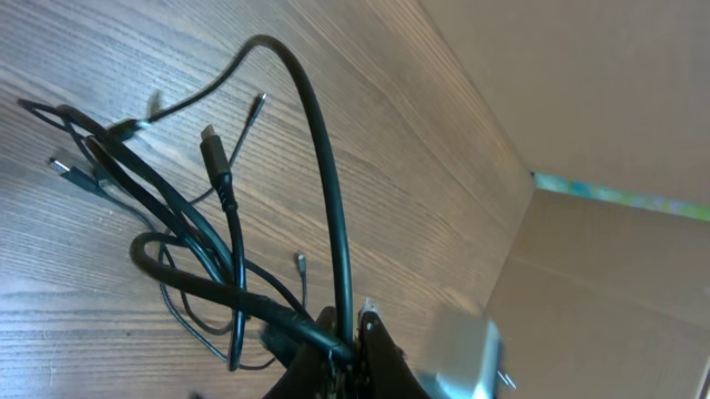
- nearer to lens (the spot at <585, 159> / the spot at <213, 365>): The spot at <213, 365>
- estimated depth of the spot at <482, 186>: 0.817 m
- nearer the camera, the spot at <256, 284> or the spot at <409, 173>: The spot at <256, 284>
